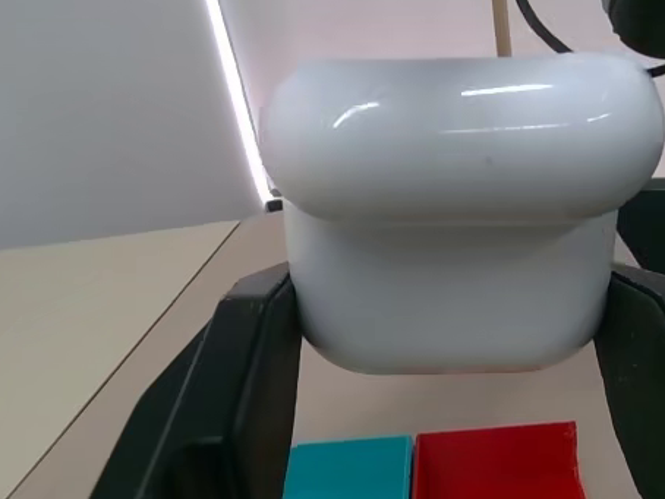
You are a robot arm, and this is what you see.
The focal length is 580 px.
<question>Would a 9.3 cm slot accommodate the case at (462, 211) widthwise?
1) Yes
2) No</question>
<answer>1</answer>
